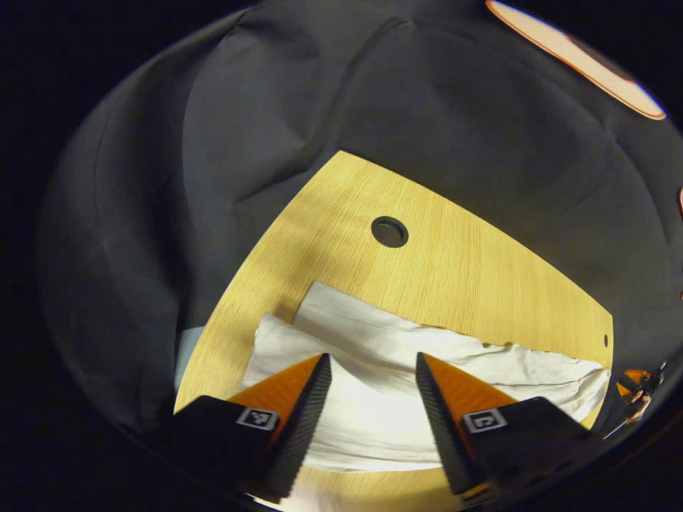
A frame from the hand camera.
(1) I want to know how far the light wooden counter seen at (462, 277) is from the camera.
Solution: It's about 315 mm away.
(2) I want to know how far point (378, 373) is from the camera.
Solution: It's about 210 mm away.
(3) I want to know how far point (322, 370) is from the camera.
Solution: It's about 123 mm away.
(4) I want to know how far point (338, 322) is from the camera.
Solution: It's about 242 mm away.
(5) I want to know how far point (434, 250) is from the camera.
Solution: It's about 331 mm away.
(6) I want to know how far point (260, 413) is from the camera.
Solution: It's about 69 mm away.
